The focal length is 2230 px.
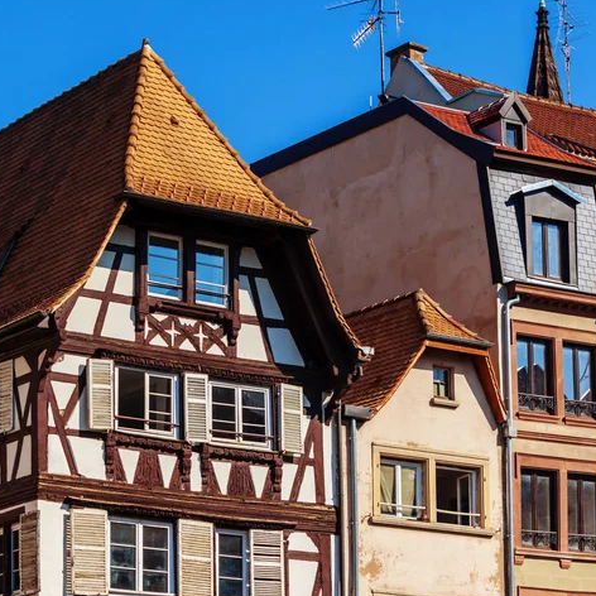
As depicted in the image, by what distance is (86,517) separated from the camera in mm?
37933

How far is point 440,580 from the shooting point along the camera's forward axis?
42.7 meters

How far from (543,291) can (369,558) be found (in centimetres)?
757

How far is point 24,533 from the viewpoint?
3777cm

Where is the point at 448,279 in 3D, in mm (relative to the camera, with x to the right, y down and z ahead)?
(3204, -389, 47409)

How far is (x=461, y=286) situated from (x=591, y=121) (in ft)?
33.8

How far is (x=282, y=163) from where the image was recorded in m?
54.0

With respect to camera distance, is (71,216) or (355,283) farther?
(355,283)

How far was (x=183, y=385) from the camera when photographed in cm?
3981

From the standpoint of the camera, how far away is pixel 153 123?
41.8 metres

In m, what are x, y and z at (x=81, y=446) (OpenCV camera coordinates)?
(-3.73, 2.56, 38.41)

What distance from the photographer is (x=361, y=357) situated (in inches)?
1633

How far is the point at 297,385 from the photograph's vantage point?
4139 centimetres

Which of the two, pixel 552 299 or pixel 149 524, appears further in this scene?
pixel 552 299

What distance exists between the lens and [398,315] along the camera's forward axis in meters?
44.7

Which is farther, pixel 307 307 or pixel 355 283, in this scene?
pixel 355 283

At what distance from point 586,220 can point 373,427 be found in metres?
8.10

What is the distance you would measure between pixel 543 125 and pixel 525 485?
38.3ft

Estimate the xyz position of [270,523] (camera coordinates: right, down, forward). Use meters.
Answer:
(-0.49, 4.08, 40.30)

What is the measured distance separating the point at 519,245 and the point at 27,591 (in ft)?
46.9

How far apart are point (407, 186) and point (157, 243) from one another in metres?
10.4
